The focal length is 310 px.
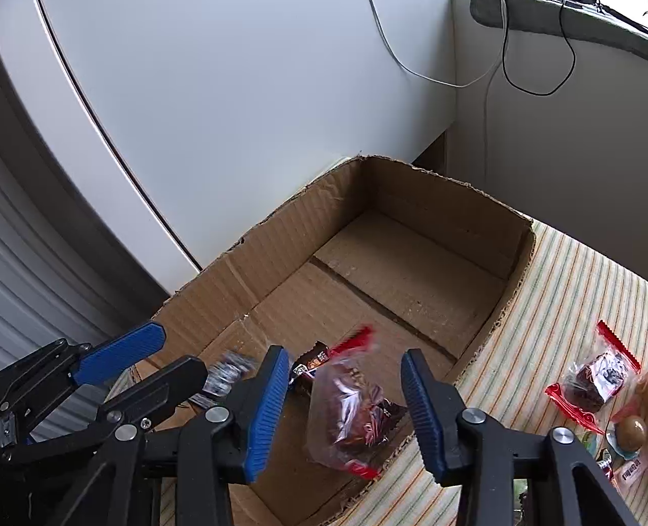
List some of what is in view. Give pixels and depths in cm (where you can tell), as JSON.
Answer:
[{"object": "small round brown snack", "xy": [630, 432]}, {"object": "small brown wrapper", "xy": [312, 359]}, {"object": "white cabinet", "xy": [239, 82], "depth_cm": 24.9}, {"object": "open cardboard box", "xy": [442, 200], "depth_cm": 23.2}]

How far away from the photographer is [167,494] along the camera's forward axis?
16.9 cm

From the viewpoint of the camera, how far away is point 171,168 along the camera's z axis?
9.42 inches

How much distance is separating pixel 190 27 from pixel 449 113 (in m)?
0.564

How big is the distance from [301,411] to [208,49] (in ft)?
0.965

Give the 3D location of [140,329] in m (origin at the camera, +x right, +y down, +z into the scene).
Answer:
(-0.097, 0.034, 0.142)

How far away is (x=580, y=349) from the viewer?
0.169 meters

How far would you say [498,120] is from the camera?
1.737ft

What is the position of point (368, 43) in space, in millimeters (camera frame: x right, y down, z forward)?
(54, -291, 337)

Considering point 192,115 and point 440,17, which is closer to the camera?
point 192,115

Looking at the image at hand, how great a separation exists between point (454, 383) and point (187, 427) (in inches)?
4.53

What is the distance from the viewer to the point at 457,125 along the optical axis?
61.5 centimetres

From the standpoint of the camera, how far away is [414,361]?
0.103 metres

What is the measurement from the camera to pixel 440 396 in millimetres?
83

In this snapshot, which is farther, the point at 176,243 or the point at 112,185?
the point at 176,243

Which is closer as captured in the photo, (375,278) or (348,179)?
(375,278)

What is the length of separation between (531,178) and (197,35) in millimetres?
662

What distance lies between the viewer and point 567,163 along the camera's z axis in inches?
18.35
